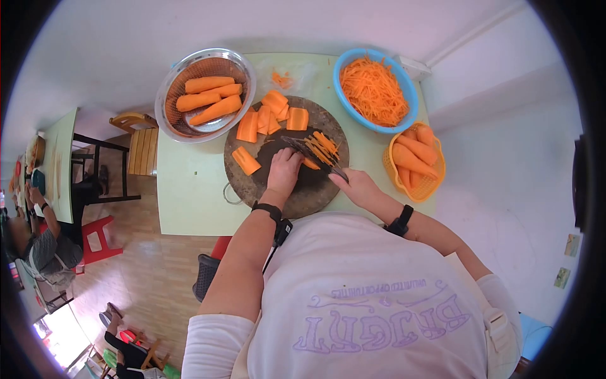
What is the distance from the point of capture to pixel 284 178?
0.46m

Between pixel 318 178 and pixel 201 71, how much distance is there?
1.645 ft

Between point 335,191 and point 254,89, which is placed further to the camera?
point 335,191

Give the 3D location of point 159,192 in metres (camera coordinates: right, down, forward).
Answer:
(-0.411, 0.030, 0.498)

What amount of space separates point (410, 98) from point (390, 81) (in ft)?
0.30

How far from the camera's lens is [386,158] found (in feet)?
1.73

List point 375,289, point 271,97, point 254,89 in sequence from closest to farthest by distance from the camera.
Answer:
point 375,289 < point 254,89 < point 271,97

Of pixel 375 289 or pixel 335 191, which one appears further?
pixel 335 191

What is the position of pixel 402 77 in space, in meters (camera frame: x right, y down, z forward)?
(0.357, -0.345, 0.484)

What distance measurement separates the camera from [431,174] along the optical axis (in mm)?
518

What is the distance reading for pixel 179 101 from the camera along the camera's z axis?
469 mm

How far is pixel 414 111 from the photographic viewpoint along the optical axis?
1.616 ft

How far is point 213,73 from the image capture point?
0.52 m

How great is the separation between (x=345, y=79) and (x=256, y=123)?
292mm

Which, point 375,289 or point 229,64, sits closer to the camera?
point 375,289

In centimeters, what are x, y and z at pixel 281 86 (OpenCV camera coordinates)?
(-3.3, -28.9, 52.8)

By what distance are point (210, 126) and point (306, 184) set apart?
1.091 ft

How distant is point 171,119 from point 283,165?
1.194ft

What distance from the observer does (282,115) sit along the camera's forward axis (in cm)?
49.9

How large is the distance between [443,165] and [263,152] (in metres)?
0.60

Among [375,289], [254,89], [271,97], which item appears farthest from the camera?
[271,97]

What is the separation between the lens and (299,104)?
517 millimetres

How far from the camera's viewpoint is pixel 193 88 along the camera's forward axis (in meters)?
0.48
